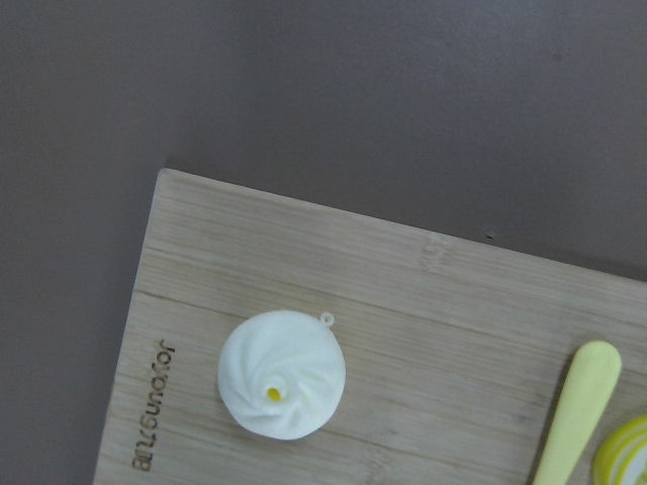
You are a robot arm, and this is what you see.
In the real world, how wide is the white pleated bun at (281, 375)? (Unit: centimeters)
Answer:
I'd say 5.8 cm.
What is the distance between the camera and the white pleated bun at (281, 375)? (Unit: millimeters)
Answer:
Roughly 200 mm from the viewpoint.
